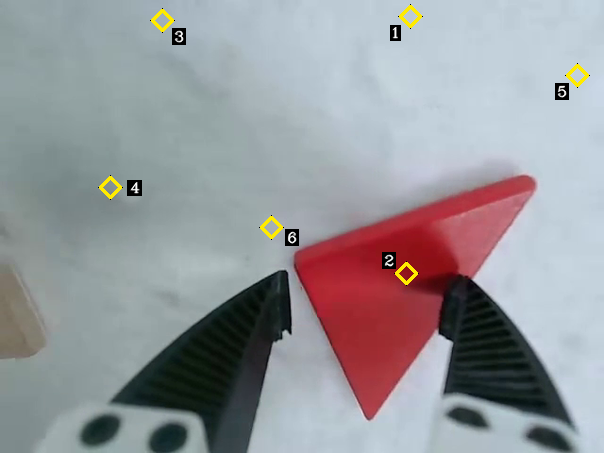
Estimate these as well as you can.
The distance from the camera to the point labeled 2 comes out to 12.5 cm.
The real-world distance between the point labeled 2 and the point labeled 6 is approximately 4.2 cm.
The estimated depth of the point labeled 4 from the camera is 12.5 cm.
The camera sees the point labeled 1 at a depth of 10.3 cm.
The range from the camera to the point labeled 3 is 10.6 cm.
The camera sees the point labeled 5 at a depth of 10.6 cm.
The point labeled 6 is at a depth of 12.8 cm.
